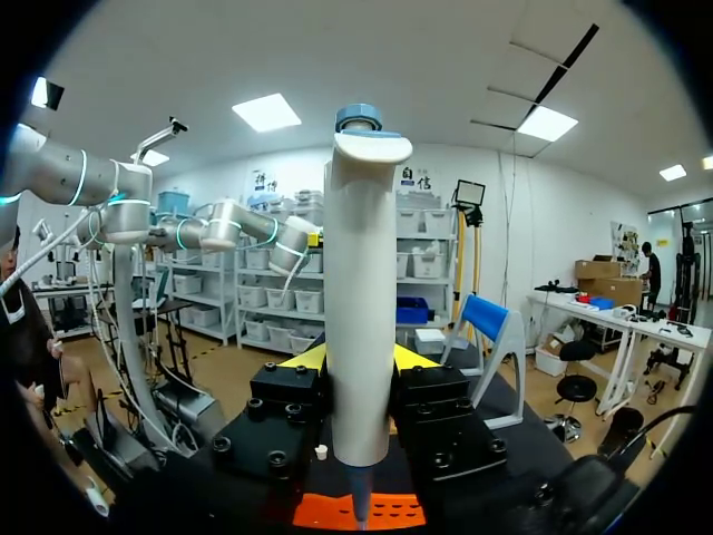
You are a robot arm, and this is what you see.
viewer distance to pixel (197,164) - 302cm
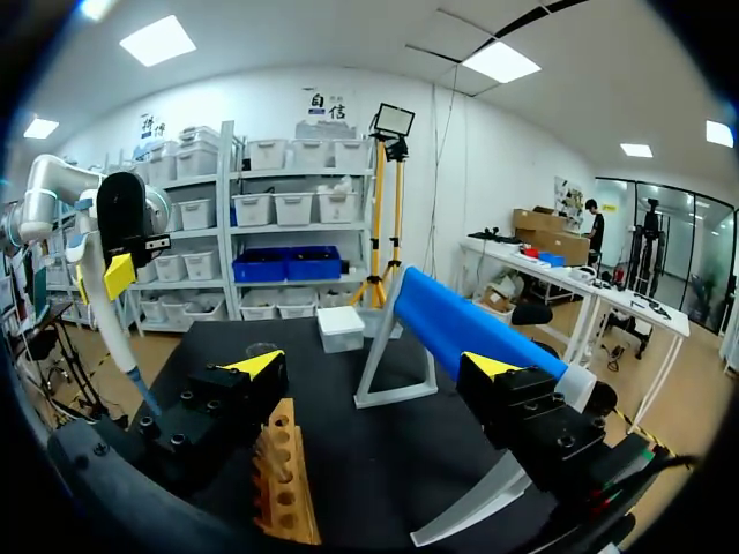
viewer distance to the blue bar stand at (473,328) - 20cm
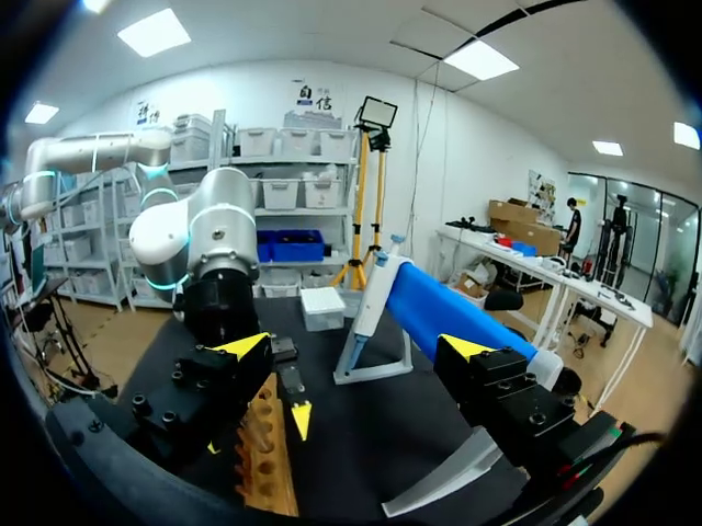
viewer distance to pixel (196,254) - 22cm
